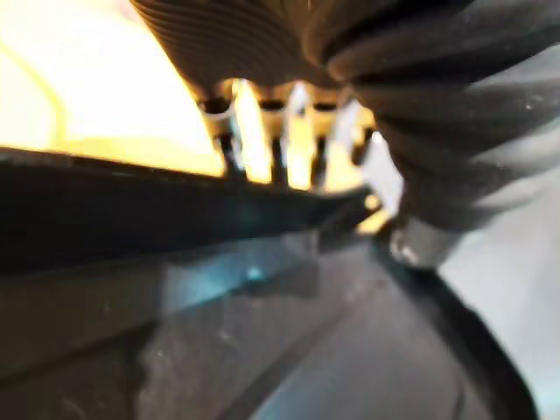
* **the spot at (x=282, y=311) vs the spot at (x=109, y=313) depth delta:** 4 cm
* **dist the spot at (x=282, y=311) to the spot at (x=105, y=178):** 9 cm
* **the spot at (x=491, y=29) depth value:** 5 cm
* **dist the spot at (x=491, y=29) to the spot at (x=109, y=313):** 13 cm
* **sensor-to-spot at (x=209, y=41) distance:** 7 cm
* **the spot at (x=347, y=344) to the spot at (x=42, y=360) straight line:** 12 cm
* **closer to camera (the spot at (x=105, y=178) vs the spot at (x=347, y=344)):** The spot at (x=105, y=178)
